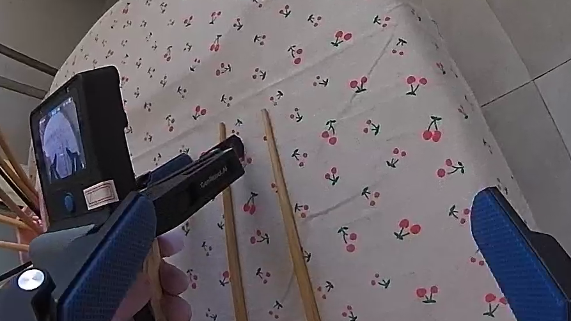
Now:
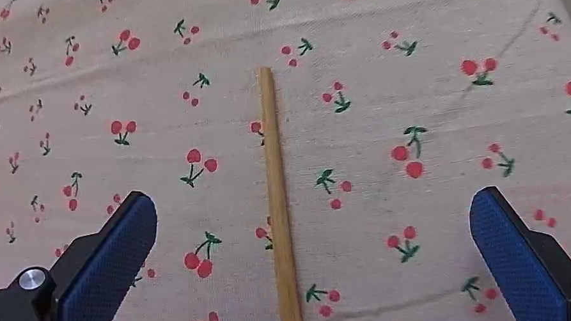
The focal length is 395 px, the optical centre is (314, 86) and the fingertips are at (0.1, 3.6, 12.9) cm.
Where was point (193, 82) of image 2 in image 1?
[234, 124]
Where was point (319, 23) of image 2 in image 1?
[284, 81]
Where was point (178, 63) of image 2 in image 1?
[226, 116]
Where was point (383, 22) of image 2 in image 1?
[312, 72]
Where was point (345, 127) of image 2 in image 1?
[301, 128]
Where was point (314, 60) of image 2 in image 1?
[284, 99]
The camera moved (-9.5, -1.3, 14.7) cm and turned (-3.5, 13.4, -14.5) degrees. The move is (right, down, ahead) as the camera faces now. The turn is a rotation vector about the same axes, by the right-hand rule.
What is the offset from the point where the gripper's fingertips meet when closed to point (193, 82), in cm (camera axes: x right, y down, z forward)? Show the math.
In image 1: (234, 124)
Lens distortion: small
Corrected for the turn = (234, 124) rotated by (3.5, -13.4, 14.5) degrees = (128, 67)
Parallax in x = 128 - 193 = -65 px
Pixels from centre = 128 - 314 = -186 px
Depth = (focal length * move right - pixels from centre * move ahead) / parallax = (395 * (-9.5) - (-186) * 14.7) / (-65) = (-3752.5 - (-2734.2)) / (-65) = -1018.3 / (-65) = 15.7 cm
Right of the camera: about -5.0 cm
Down from the camera: about -0.2 cm
Offset = (right, down, depth) - fingertips = (-5.0, -0.2, 15.7) - (0.1, 3.6, 12.9) = (-5.1, -3.8, 2.8) cm
Would the fingertips close on that exact spot? no
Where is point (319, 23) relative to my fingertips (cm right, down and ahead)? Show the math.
In image 1: (284, 81)
Lens distortion: small
Corrected for the turn = (284, 81) rotated by (3.5, -13.4, 14.5) degrees = (194, 36)
Parallax in x = 194 - 319 = -125 px
Pixels from centre = 194 - 314 = -120 px
Depth = (focal length * move right - pixels from centre * move ahead) / parallax = (395 * (-9.5) - (-120) * 14.7) / (-125) = (-3752.5 - (-1764)) / (-125) = -1988.5 / (-125) = 15.9 cm
Right of the camera = (x - centre x) * depth / focal length = (319 - 314) * 15.9 / 395 = 0.2 cm
Down from the camera = (y - centre y) * depth / focal length = (23 - 86) * 15.9 / 395 = -2.5 cm
Offset = (right, down, depth) - fingertips = (0.2, -2.5, 15.9) - (0.1, 3.6, 12.9) = (0.1, -6.1, 3.0) cm
Would the fingertips close on that exact spot? no
